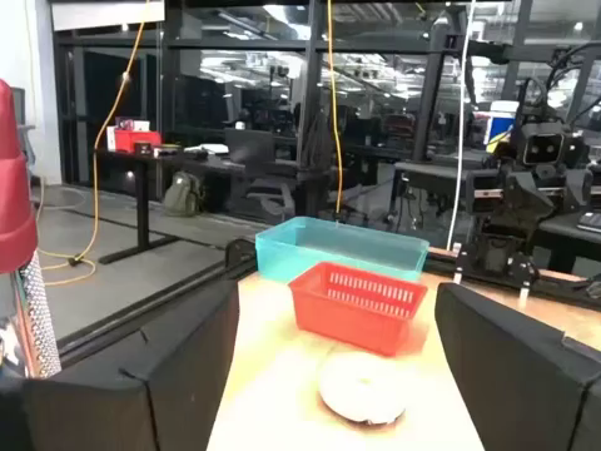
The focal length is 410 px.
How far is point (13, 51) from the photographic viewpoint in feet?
13.018

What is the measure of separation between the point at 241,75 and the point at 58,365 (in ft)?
12.952

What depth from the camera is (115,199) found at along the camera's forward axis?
14.317 ft

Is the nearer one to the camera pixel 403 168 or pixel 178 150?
pixel 403 168

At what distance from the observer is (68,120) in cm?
448.4

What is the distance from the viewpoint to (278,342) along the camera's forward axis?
1.581ft

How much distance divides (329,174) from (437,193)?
4.516 ft

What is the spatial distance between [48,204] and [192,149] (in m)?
2.248

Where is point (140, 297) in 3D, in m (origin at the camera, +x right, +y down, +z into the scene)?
(-0.903, 0.407, 2.277)

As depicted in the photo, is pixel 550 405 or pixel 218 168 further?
pixel 218 168

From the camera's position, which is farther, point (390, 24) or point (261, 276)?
point (390, 24)

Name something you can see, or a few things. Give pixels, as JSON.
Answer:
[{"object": "hanging yellow cord", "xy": [332, 102]}]

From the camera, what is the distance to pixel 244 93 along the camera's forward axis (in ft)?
12.589

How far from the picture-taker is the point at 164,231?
3509 millimetres

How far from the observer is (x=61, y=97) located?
443.3 cm

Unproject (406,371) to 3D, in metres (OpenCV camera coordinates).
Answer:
(0.117, 0.162, 0.447)

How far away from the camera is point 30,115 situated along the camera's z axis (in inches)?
163.15

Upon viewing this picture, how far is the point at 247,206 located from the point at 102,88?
2082mm
